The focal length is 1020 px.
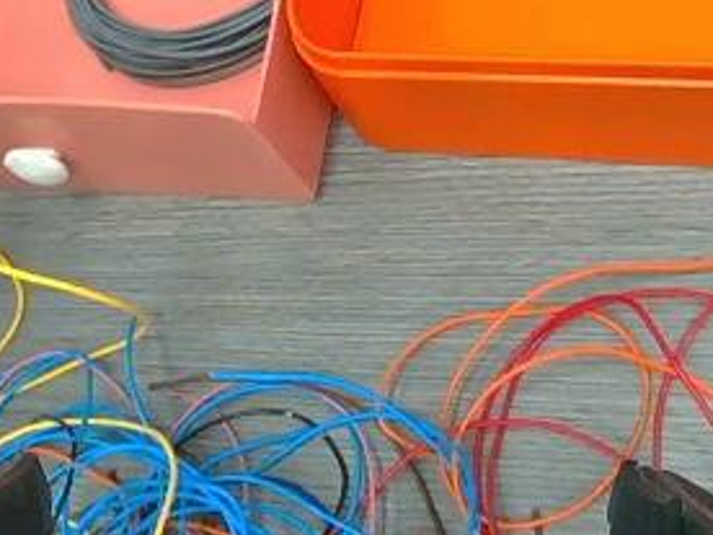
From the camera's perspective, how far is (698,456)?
0.284 meters

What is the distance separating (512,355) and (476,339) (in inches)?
0.53

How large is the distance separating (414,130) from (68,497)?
6.49 inches

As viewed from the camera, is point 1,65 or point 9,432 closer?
point 9,432

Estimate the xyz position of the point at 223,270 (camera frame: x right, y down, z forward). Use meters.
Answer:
(-0.046, 0.002, 0.351)

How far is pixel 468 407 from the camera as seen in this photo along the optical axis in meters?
0.308

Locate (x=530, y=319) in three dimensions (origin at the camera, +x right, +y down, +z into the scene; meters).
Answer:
(0.053, 0.016, 0.312)

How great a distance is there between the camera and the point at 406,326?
1.061 ft

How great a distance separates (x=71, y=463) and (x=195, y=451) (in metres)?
0.047

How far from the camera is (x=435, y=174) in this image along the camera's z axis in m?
0.337

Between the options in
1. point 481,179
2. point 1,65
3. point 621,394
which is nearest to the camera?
point 621,394

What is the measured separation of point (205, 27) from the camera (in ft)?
1.212

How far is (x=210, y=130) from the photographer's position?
30.1 centimetres

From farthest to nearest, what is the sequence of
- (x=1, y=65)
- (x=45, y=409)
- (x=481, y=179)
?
(x=1, y=65) → (x=45, y=409) → (x=481, y=179)

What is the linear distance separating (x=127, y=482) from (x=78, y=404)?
0.117ft

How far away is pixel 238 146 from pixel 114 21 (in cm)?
10.6

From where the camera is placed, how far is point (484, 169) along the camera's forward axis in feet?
1.092

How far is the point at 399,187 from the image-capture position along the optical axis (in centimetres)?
34.0

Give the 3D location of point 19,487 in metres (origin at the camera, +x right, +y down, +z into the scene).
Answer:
(-0.046, 0.030, 0.136)

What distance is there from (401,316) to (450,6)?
0.109m

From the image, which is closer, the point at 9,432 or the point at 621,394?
the point at 621,394

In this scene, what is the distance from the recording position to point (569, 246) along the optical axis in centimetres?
31.5

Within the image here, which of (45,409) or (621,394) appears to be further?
(45,409)
